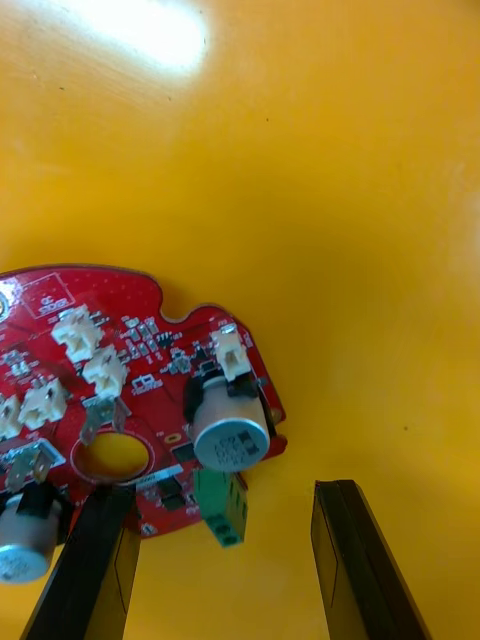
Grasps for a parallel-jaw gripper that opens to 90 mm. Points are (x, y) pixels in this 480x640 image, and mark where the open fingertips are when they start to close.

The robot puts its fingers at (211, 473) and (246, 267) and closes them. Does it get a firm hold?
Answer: Yes

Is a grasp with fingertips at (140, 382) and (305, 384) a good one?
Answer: Yes

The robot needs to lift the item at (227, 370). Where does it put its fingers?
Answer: [[121, 467], [353, 305]]

